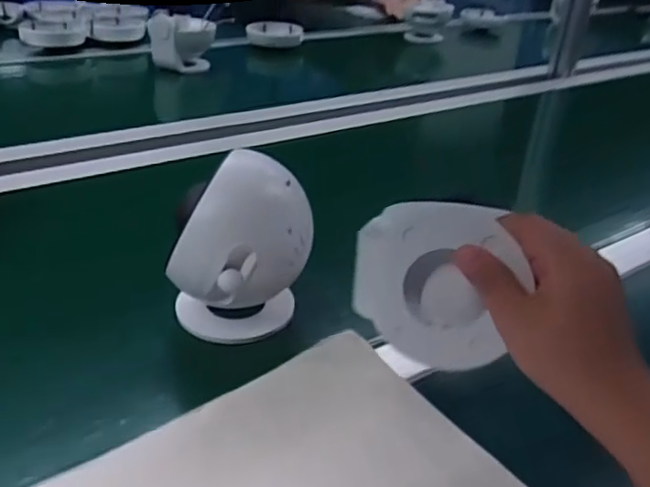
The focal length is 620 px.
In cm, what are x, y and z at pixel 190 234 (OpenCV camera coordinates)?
(-8.9, -0.6, 41.1)

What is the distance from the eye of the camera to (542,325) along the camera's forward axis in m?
0.310

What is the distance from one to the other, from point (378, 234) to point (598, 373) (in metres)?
0.137

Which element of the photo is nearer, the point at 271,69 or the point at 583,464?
the point at 583,464

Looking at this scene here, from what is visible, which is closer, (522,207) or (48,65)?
(48,65)

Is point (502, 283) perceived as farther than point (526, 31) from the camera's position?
No

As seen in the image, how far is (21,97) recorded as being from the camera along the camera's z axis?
3.400ft

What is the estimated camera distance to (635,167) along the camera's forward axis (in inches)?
63.87

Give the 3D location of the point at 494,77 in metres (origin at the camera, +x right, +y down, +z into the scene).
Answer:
(0.312, -0.305, 1.131)

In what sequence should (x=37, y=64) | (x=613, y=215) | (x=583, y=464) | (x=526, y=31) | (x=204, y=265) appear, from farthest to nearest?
(x=613, y=215)
(x=526, y=31)
(x=37, y=64)
(x=204, y=265)
(x=583, y=464)

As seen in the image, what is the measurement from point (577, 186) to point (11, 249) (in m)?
1.543

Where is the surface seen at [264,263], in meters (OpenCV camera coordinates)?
(-0.041, 0.013, 0.417)

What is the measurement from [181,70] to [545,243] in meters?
0.859

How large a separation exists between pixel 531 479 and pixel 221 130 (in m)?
0.674

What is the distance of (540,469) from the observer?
1.228 ft

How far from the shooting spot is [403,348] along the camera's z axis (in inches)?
14.46

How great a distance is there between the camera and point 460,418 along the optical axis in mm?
416

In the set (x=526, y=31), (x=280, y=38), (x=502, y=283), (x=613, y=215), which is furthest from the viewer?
(x=613, y=215)

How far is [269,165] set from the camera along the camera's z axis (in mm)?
434

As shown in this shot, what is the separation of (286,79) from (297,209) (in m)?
0.917

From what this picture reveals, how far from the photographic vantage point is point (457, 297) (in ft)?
1.191

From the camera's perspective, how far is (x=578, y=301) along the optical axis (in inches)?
12.11

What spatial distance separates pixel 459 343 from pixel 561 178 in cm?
154.0
